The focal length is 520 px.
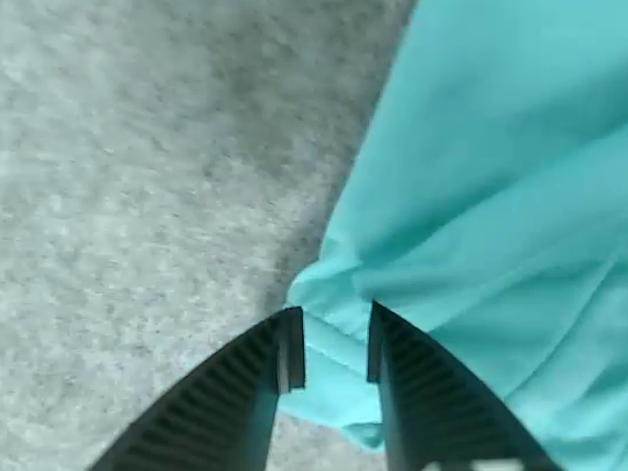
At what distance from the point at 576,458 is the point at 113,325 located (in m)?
0.165

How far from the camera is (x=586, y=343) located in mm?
158

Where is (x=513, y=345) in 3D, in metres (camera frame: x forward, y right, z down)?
(0.150, 0.058, 0.032)

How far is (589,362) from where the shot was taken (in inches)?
6.29

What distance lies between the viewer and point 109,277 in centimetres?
18.7

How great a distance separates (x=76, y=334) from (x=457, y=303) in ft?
0.450

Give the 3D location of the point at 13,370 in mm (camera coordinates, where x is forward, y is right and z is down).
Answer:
(204, -114, 51)

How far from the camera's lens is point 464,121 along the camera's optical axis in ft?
0.490

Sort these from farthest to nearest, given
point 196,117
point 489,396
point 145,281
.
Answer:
point 145,281 → point 196,117 → point 489,396

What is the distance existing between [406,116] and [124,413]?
0.150 meters

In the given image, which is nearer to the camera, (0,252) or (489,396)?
(489,396)

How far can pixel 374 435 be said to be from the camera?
161mm

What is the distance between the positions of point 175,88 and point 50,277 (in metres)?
0.084

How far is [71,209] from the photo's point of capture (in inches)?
7.14

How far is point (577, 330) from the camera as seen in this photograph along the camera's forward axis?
0.158 metres

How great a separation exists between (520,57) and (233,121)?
85 millimetres

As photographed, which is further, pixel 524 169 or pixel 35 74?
pixel 35 74

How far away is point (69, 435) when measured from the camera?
20.9 centimetres

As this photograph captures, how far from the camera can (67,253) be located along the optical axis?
0.612 ft

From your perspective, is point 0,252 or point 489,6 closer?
point 489,6

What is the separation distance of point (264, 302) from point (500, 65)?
0.104 m

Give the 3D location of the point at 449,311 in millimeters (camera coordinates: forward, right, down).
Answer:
(150, 39, 22)

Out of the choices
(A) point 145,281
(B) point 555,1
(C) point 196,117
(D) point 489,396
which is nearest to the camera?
(D) point 489,396
